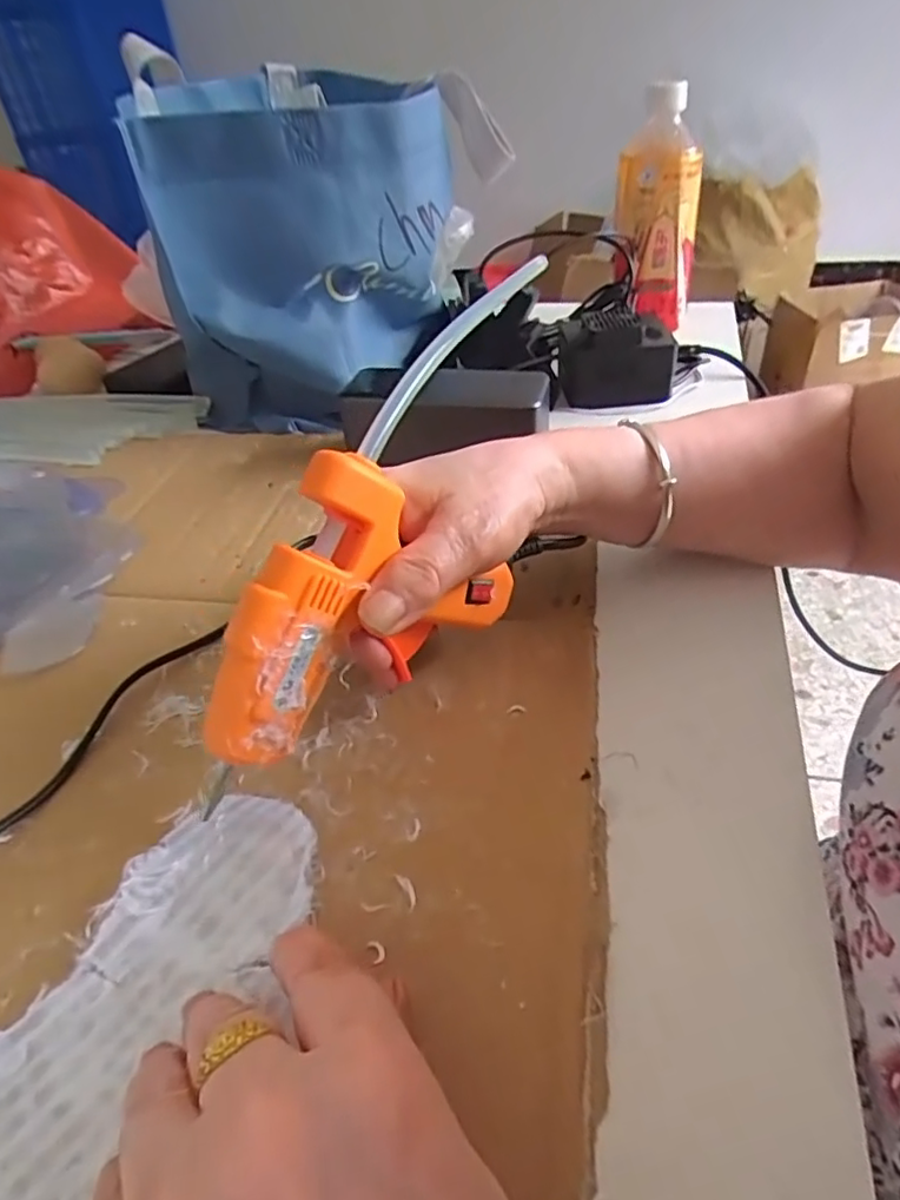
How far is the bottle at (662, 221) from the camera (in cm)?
55.5
